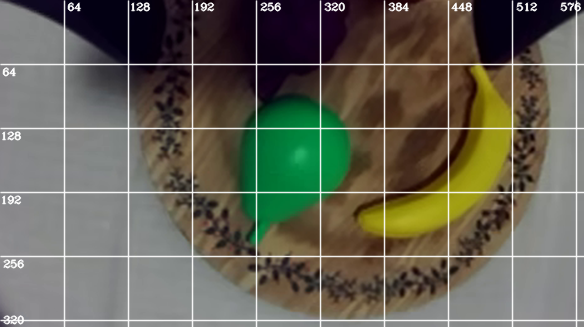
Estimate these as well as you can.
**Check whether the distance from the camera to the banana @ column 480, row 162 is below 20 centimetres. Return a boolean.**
False

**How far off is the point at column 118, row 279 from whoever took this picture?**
32.2 centimetres.

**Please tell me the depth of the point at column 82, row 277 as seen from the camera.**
31.7 centimetres.

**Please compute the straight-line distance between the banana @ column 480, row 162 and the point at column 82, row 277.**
29.9 centimetres.

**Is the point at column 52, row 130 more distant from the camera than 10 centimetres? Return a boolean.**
True

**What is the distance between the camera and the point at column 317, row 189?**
29.5 centimetres.

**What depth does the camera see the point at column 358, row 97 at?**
35.2 centimetres.

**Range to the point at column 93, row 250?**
31.8 centimetres.

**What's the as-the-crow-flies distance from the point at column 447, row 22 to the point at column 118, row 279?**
31.7 centimetres.

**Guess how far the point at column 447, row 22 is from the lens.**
36.3 centimetres.

